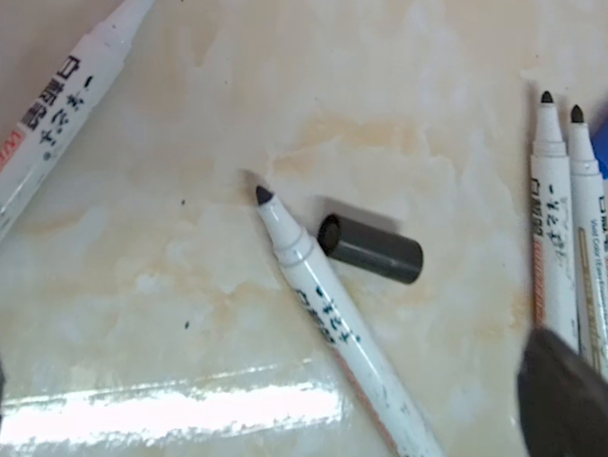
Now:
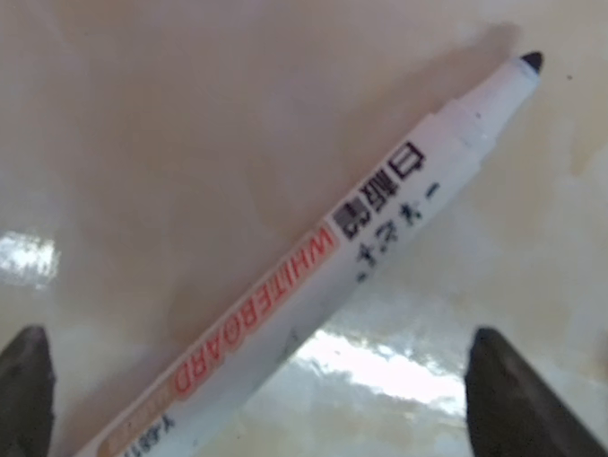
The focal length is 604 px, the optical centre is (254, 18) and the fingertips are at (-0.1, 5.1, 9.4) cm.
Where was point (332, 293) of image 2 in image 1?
[26, 172]
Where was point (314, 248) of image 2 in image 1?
[8, 145]
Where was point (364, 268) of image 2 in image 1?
[47, 148]
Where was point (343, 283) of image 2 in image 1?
[33, 163]
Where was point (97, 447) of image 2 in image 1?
out of view
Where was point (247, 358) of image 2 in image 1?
out of view
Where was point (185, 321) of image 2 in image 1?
out of view
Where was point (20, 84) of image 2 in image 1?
out of view
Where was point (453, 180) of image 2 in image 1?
[104, 73]
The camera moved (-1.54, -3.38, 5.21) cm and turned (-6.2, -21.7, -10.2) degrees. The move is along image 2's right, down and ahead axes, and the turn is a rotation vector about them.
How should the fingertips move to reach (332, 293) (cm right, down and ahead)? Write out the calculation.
Match in image 1: (26, 172)
Lens distortion: small
With the camera's turn undone = (26, 172) rotated by (6.2, 21.7, 10.2) degrees = (250, 76)
Disparity in y = 76 − 293 = -217 px
Pixels from centre = 76 − 18 = 58 px
Depth = (focal length × move down − pixels from centre × move ahead) / disparity = (604 × (-3.38) − 58 × 5.21) / (-217) = (-2041.52 − 302.18) / (-217) = -2343.7 / (-217) = 10.8 cm
Right of the camera ≈ 1.4 cm
Down from the camera ≈ 4.6 cm
Offset = (right, down, depth) − fingertips = (1.4, 4.6, 10.8) − (-0.1, 5.1, 9.4) = (1.5, -0.5, 1.4) cm
Between the fingers? maybe
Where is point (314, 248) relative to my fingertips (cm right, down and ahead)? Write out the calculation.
Match in image 1: (8, 145)
Lens distortion: small
With the camera's turn undone = (8, 145) rotated by (6.2, 21.7, 10.2) degrees = (239, 49)
Disparity in y = 49 − 248 = -199 px
Pixels from centre = 49 − 18 = 31 px
Depth = (focal length × move down − pixels from centre × move ahead) / disparity = (604 × (-3.38) − 31 × 5.21) / (-199) = (-2041.52 − 161.51) / (-199) = -2203.03 / (-199) = 11.1 cm
Right of the camera ≈ 1.1 cm
Down from the camera ≈ 3.9 cm
Offset = (right, down, depth) − fingertips = (1.1, 3.9, 11.1) − (-0.1, 5.1, 9.4) = (1.2, -1.2, 1.7) cm
Between the fingers? no
